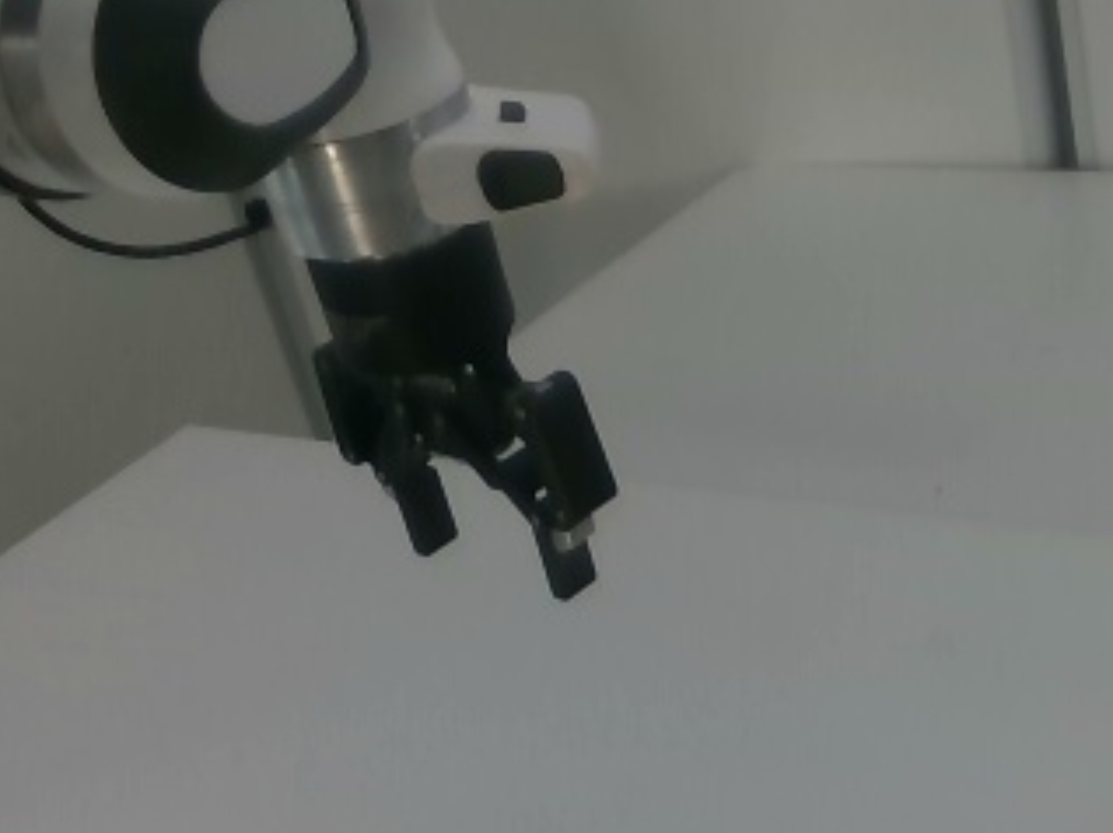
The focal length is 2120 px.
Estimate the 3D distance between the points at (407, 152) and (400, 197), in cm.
1.7
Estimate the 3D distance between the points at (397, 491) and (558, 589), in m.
0.098
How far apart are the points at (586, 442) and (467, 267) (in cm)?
8.4
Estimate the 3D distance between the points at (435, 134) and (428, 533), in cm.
21.8
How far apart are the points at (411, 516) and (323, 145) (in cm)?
20.8
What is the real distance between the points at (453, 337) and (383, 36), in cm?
12.2
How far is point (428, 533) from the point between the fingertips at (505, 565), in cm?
4.5
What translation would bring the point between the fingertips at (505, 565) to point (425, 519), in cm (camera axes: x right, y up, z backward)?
-3.9, 2.1, -1.5
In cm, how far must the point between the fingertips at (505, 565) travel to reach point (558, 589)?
4.9
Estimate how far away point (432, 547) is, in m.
0.969
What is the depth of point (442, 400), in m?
0.883
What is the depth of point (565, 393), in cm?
85.9
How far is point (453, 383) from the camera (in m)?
0.872
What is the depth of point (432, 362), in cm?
85.1
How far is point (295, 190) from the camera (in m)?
0.808
